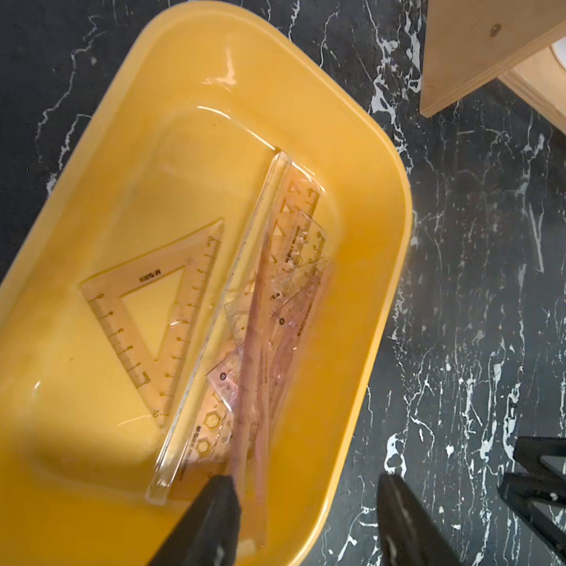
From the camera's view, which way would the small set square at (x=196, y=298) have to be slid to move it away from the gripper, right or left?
left
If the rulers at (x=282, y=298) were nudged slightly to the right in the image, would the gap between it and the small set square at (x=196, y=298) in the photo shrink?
no
